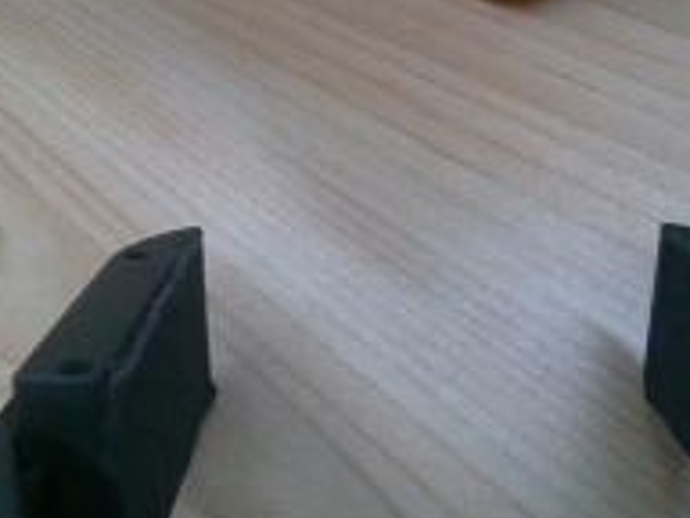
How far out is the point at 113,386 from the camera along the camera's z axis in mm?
63

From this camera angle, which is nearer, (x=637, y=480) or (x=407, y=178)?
(x=637, y=480)

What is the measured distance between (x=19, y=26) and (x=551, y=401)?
0.374 feet

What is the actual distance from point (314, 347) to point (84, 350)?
50mm

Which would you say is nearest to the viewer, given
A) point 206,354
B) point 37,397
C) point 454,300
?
point 37,397

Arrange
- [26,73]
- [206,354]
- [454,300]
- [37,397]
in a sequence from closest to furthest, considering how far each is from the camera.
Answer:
[37,397]
[206,354]
[454,300]
[26,73]

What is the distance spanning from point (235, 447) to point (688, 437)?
0.185ft

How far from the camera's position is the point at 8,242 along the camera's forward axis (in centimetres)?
12.2

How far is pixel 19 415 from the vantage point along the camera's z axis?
6.4 cm

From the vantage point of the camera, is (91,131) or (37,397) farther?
(91,131)

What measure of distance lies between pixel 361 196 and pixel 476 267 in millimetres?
22

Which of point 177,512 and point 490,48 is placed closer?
point 177,512

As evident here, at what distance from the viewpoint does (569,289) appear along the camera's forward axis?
116 mm

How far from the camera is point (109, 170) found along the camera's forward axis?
0.128 meters

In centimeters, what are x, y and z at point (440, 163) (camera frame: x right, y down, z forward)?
(1.6, -1.6, 12.7)

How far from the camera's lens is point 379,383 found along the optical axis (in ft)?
0.361

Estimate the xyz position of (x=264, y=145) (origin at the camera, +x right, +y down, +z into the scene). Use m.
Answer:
(-0.013, -0.019, 0.130)

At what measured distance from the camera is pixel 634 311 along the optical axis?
114 mm

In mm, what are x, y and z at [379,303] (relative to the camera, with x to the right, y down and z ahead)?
(5, 7, 116)

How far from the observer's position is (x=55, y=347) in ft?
0.220

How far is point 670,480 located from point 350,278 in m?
0.052

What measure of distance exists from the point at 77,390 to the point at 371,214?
68mm

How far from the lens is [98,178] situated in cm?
12.7
